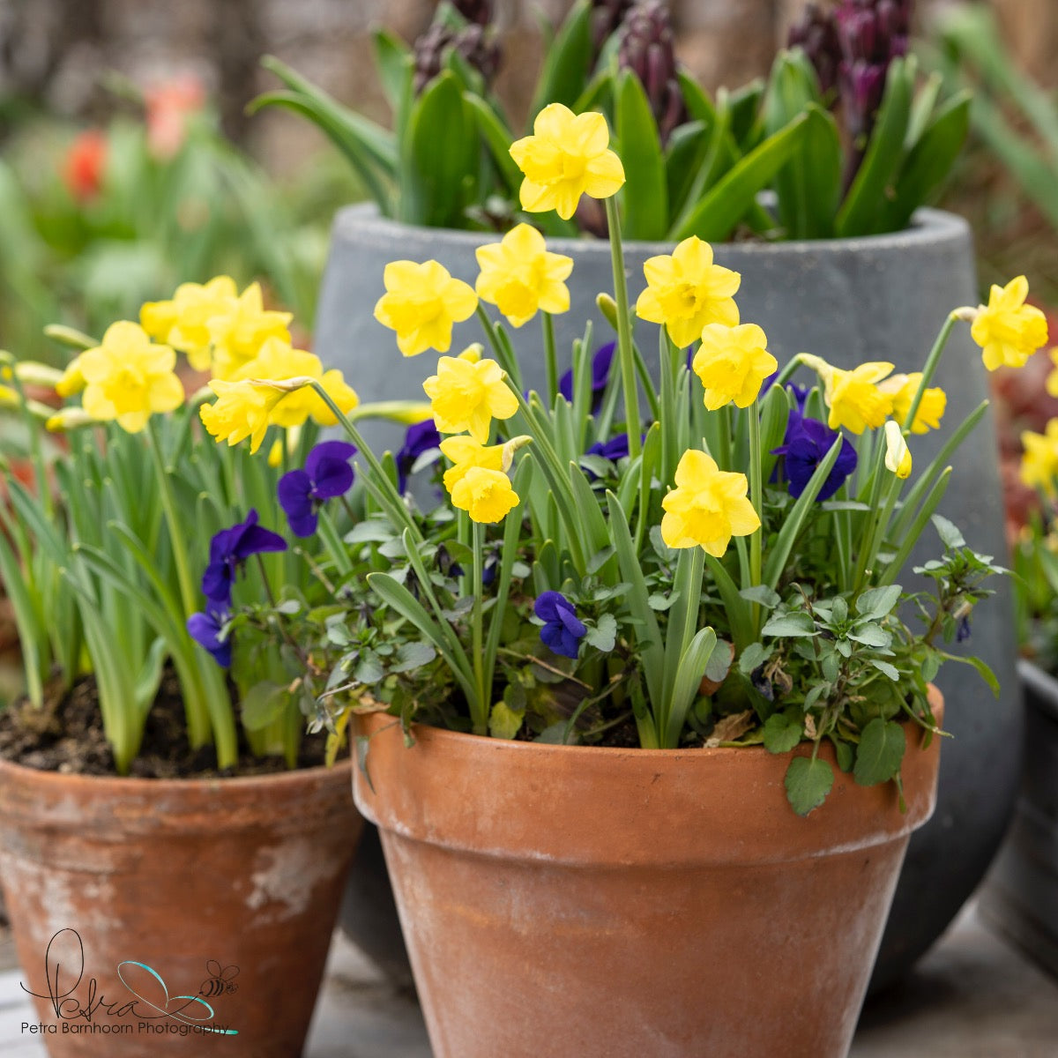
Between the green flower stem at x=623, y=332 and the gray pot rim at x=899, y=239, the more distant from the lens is the gray pot rim.
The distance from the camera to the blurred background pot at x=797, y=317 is 117.2 cm.
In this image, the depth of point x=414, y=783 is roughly 100.8 cm.
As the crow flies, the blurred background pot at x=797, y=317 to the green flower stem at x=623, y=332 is 22.6 cm.
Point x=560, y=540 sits 102.4 cm from the camera.
